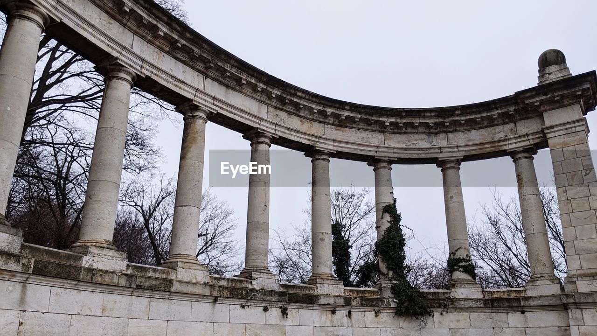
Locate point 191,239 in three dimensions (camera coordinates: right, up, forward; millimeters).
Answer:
(-5723, -3845, 25438)

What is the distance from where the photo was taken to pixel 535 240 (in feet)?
105

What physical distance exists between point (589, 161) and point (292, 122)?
1983 centimetres

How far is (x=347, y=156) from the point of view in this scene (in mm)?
36250

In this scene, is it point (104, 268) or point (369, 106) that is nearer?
point (104, 268)

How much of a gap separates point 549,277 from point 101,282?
27082 millimetres

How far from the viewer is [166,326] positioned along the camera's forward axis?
2233 cm

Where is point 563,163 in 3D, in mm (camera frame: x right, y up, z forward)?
(17808, 298, 31812)

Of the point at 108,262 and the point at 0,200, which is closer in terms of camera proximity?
the point at 0,200

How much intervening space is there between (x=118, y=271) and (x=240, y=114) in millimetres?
12986

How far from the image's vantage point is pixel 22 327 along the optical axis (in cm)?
1717

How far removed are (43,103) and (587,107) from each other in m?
36.2

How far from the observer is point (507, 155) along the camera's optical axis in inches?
1431

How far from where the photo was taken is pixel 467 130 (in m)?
37.0

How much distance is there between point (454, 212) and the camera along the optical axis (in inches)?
1372

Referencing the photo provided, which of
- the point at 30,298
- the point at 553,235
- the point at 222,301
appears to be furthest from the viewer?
the point at 553,235

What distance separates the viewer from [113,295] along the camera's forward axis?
2053 centimetres

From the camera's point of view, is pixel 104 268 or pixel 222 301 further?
pixel 222 301

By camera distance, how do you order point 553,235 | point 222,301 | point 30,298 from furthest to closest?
point 553,235, point 222,301, point 30,298

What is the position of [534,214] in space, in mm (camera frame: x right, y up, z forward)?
(16209, -3216, 32500)

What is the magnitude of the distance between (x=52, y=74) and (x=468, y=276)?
31.1 meters

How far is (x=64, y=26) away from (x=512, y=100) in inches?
1160

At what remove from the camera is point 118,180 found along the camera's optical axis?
22891mm
